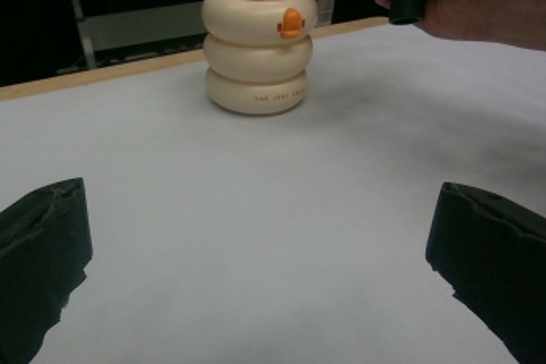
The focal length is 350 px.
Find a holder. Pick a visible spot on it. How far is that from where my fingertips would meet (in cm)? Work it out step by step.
Where the fingertips would meet: at (255, 203), depth ≈ 11.4 cm
Holder: at (257, 54), depth ≈ 28.8 cm
Ahead = object depth - fingertip depth = 28.8 - 11.4 = 17.4 cm
Right of the fingertips ≈ 1.6 cm
Down from the fingertips ≈ -11.4 cm
Distance = √(ahead² + right² + down²) = √(17.4² + 1.6² + (-11.4)²) = 20.9 cm
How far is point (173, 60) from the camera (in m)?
0.48
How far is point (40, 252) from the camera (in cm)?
6.8
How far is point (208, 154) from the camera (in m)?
0.28
